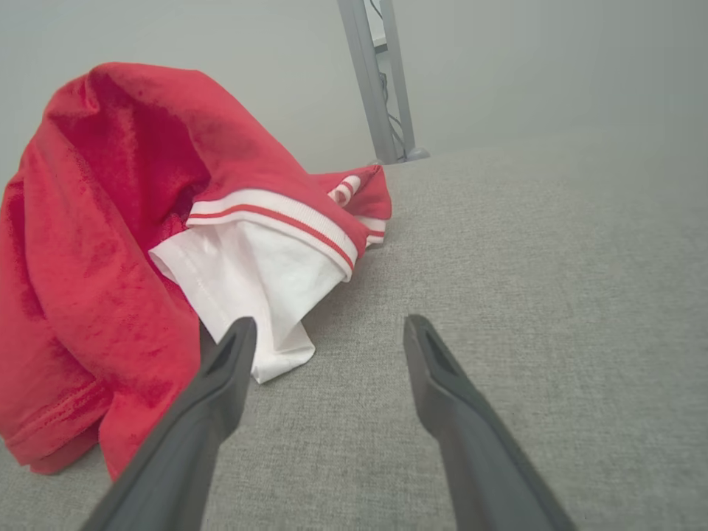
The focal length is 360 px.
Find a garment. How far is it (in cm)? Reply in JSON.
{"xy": [156, 174], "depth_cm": 22.7}
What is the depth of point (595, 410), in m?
0.13
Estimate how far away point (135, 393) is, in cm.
16.9
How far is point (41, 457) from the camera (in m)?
0.18
